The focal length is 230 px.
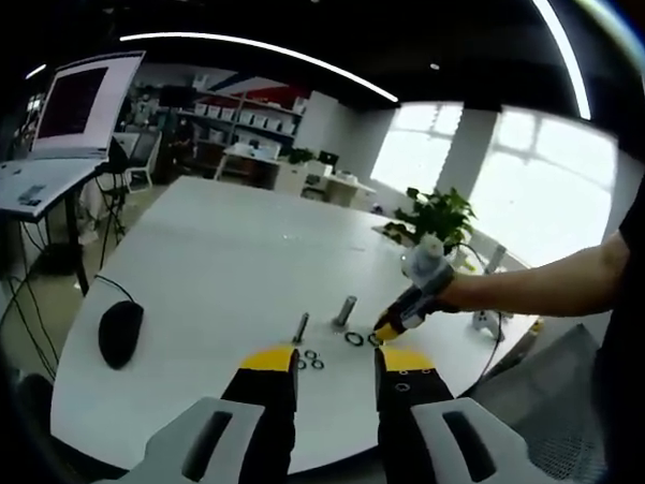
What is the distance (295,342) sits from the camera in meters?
0.326

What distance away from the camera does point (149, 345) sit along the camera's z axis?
0.706 feet

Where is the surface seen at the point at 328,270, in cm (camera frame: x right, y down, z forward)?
(1.7, 7.5, 58.4)

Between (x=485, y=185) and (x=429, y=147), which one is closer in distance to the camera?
(x=485, y=185)

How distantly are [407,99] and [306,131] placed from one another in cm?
271.1

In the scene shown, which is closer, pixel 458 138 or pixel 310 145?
pixel 458 138

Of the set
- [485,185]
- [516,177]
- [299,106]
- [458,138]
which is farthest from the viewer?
[299,106]

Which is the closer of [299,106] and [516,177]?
[516,177]

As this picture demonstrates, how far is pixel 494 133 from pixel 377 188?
8.157 feet

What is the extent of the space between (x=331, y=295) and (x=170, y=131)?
4.544 m

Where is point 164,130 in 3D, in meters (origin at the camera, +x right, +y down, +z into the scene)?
(-2.889, -2.042, 3.016)

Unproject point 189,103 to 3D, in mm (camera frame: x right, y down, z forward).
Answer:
(-2391, -2467, 2963)

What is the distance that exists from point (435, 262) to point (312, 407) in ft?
0.864

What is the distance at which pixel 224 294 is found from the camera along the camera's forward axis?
373mm

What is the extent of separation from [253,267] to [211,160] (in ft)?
18.125

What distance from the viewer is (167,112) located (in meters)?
2.839

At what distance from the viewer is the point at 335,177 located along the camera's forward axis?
361.5cm

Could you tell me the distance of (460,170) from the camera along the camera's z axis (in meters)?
2.593

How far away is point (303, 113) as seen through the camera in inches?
206.13

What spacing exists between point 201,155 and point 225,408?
19.661 feet

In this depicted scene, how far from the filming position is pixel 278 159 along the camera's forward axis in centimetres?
349.3

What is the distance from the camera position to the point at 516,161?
1.844 m

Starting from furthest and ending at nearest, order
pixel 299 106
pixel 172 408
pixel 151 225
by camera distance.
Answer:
1. pixel 299 106
2. pixel 151 225
3. pixel 172 408
